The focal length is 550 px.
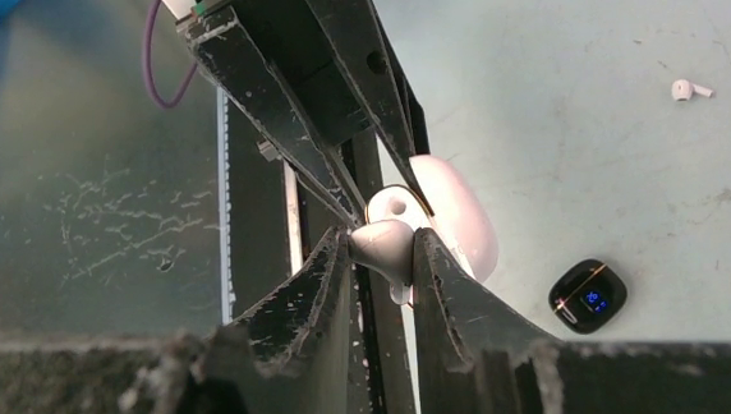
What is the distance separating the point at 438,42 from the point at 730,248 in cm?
30.5

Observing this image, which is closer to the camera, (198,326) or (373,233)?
(373,233)

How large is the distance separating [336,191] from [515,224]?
27.1cm

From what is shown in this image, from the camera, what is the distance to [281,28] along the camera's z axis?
0.212m

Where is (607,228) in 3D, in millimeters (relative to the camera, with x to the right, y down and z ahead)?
(193, 17, 431)

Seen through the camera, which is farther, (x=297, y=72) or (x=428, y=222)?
(x=297, y=72)

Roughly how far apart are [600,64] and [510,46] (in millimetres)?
82

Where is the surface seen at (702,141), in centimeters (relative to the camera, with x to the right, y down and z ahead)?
(27.1, -5.3, 42.8)

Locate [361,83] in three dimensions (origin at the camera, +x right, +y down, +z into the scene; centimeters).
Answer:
(-0.2, -4.8, 21.0)

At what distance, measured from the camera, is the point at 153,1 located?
658mm

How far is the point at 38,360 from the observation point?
0.036 meters

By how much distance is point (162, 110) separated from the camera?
1.973ft

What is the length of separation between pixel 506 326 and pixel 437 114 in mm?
439

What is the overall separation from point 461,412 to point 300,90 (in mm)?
200

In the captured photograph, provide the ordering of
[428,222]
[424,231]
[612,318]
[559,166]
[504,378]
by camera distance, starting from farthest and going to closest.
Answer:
1. [559,166]
2. [612,318]
3. [428,222]
4. [424,231]
5. [504,378]

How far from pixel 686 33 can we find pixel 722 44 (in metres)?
0.029

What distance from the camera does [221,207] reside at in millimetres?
540

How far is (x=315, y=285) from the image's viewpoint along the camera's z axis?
0.102 metres

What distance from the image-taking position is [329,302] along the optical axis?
0.311ft

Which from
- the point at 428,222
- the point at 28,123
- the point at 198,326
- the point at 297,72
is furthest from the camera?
the point at 28,123

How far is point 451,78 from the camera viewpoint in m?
0.512

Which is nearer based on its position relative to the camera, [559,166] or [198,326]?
[559,166]

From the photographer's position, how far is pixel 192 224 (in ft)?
1.787
